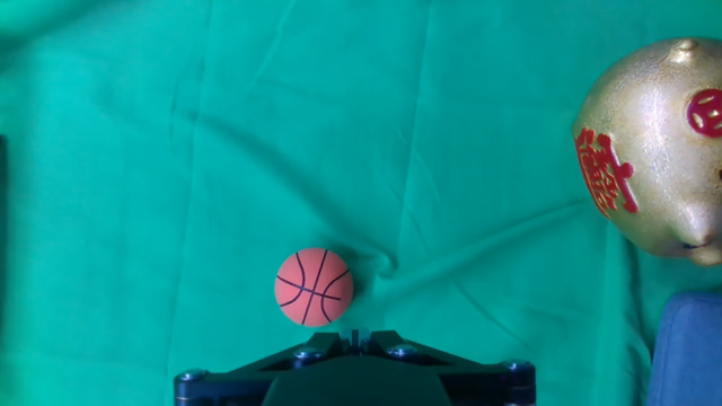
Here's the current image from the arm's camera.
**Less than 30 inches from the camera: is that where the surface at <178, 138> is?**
Yes.

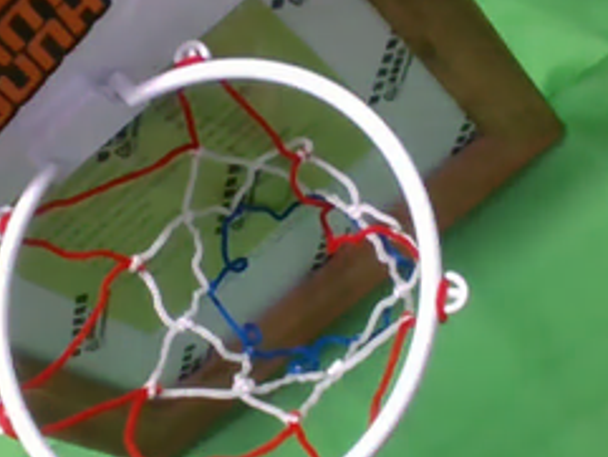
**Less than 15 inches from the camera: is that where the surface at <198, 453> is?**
No.

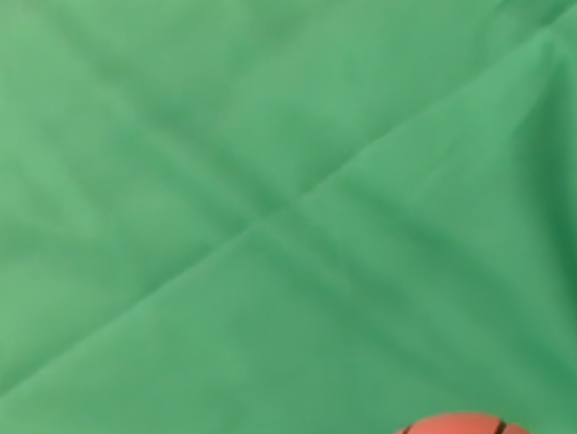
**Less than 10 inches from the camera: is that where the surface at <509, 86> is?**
No.

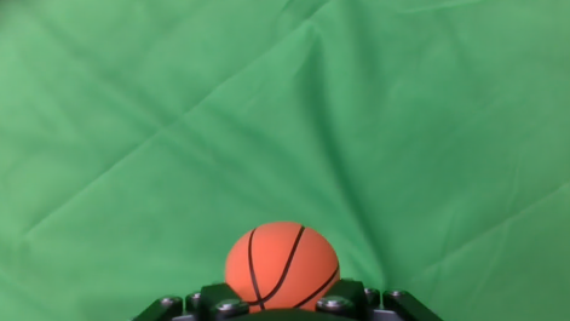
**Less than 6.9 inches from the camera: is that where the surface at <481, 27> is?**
No.

